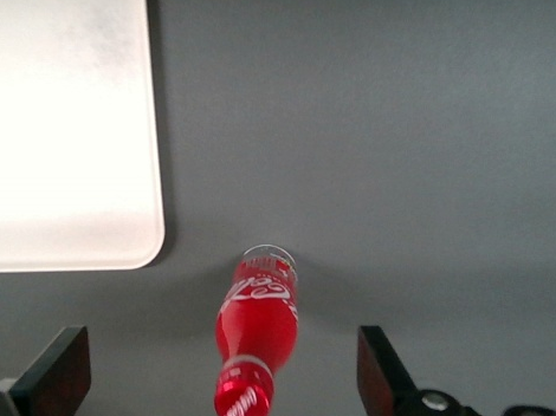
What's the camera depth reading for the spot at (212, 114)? Approx. 37.1 centimetres.
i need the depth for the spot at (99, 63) Approx. 36.4 centimetres.
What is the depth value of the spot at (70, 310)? Approx. 40.6 centimetres.
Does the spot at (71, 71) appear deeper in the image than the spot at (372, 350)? Yes.
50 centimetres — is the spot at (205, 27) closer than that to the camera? Yes.
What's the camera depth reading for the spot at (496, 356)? Approx. 40.7 centimetres.
